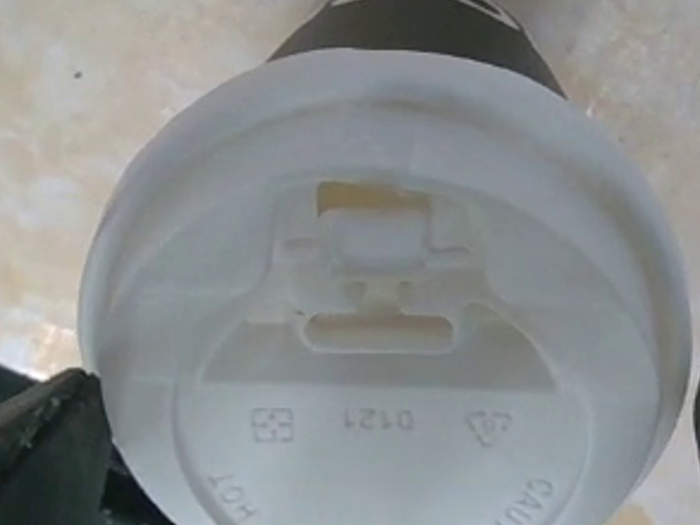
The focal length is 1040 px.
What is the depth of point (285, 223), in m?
0.130
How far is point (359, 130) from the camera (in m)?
0.127
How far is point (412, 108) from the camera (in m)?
0.129
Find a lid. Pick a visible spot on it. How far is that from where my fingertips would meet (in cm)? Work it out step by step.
Where the fingertips would meet: pixel (400, 386), depth ≈ 14.9 cm
Lid: pixel (388, 289), depth ≈ 13.4 cm
Ahead = object depth - fingertip depth = 13.4 - 14.9 = -1.5 cm
Right of the fingertips ≈ -0.1 cm
Down from the fingertips ≈ -1.4 cm
Total distance = √(ahead² + right² + down²) = √((-1.5)² + (-0.1)² + (-1.4)²) = 2.1 cm
